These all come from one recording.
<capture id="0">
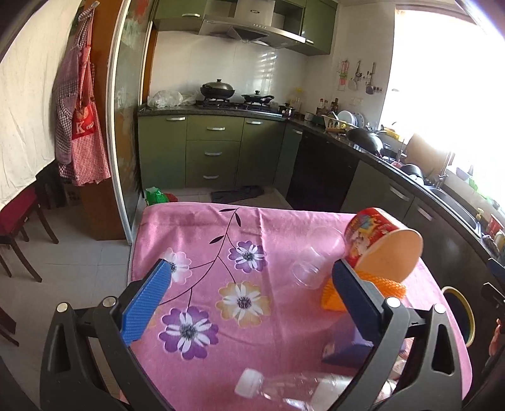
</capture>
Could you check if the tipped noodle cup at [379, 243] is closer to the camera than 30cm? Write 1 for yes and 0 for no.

1

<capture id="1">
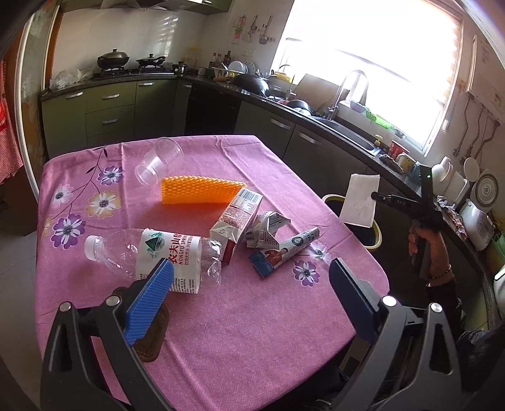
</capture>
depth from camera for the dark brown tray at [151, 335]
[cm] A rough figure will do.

15

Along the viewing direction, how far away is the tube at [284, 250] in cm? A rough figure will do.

28

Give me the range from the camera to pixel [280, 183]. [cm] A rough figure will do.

47

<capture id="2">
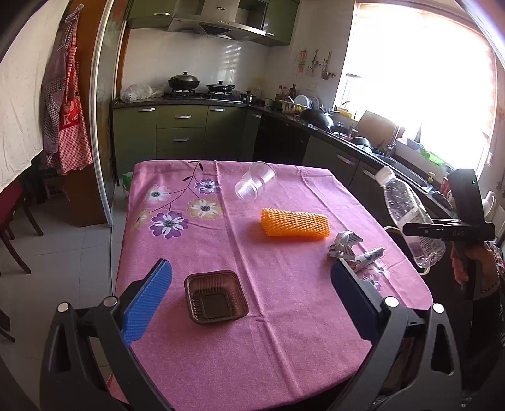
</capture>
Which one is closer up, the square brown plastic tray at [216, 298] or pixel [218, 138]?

square brown plastic tray at [216, 298]

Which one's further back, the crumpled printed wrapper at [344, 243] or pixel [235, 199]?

pixel [235, 199]

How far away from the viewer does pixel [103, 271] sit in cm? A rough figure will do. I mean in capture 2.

87

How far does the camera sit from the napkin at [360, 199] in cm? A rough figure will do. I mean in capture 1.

41

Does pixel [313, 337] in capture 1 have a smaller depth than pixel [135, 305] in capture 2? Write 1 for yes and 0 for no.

0

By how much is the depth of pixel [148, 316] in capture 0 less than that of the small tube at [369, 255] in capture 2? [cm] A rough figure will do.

24

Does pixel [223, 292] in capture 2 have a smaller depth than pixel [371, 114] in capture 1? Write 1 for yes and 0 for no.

1

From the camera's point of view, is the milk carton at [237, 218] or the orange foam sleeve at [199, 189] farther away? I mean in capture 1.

orange foam sleeve

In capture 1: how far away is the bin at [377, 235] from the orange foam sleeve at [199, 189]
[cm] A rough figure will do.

54

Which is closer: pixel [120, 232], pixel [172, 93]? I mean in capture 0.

pixel [120, 232]

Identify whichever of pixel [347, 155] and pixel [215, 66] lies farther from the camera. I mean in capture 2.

pixel [215, 66]

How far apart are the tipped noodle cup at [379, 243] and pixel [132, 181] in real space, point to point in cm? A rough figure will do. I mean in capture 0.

152

